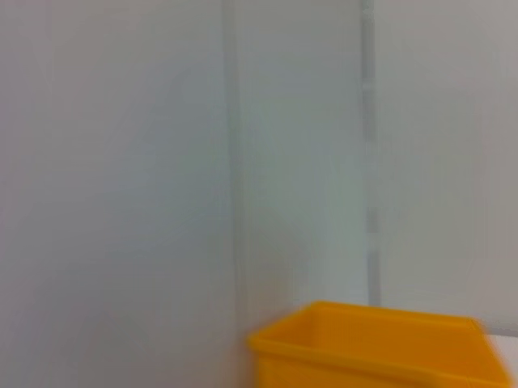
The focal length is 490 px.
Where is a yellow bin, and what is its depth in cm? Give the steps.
Location: (426, 360)
Edges: (249, 344), (490, 344)
Size in pixels = 490 − 249 = 241 px
True size ≈ 23.8 cm
Depth = focal length × true size ÷ size in pixels = 490 × 23.8 ÷ 241 = 48.4 cm
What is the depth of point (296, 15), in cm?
62.8
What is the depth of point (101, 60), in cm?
36.5
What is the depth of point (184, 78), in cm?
44.3
